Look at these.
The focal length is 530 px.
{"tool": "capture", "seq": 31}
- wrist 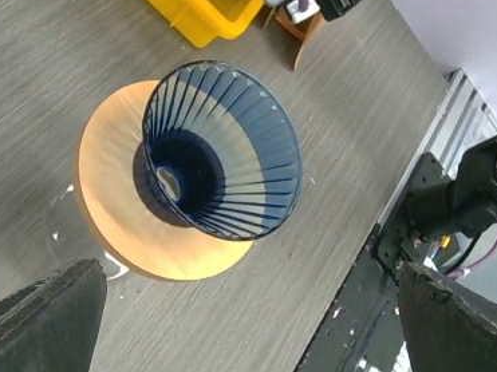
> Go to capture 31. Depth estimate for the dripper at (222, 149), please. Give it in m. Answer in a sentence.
The camera is 0.319 m from the dripper at (222, 149).
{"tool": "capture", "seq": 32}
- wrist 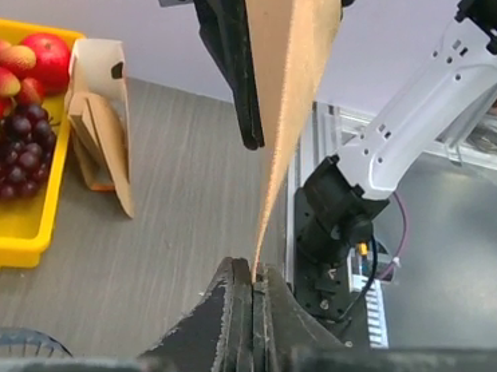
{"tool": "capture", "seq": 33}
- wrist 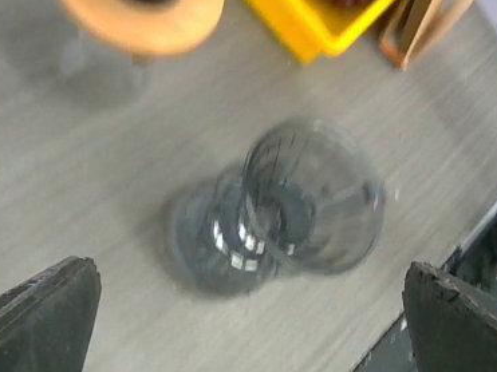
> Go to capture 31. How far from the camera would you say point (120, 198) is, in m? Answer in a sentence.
It's about 0.281 m away.
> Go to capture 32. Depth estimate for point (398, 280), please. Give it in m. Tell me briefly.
0.687 m from the camera.
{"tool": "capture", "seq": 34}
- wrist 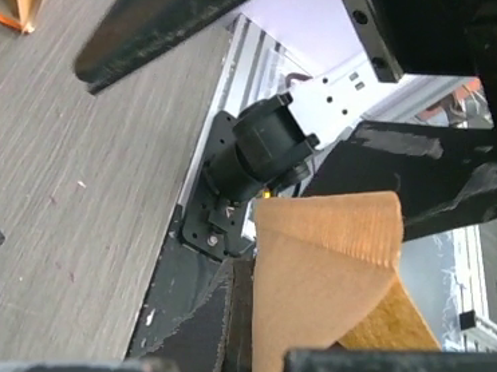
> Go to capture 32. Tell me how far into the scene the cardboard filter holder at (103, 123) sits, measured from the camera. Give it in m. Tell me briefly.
Close to 0.647 m.
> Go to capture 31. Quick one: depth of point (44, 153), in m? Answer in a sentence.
The depth is 0.412 m.
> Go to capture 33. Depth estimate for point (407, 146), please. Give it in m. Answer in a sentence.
It's about 0.626 m away.
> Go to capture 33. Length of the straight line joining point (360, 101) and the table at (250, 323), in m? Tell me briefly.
0.291 m
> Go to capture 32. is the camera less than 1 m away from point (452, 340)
yep
